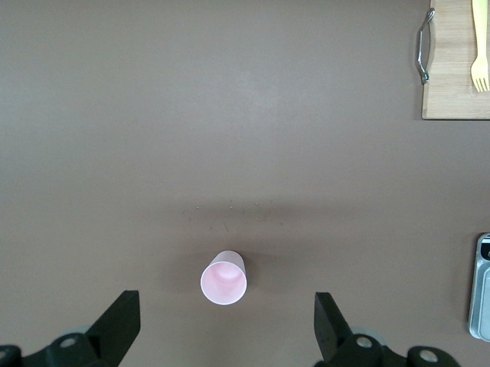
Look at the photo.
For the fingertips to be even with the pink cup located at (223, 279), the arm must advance 15.1 in.
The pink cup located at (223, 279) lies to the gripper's left.
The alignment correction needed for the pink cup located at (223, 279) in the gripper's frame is 1.4 in to the left and 5.8 in down.
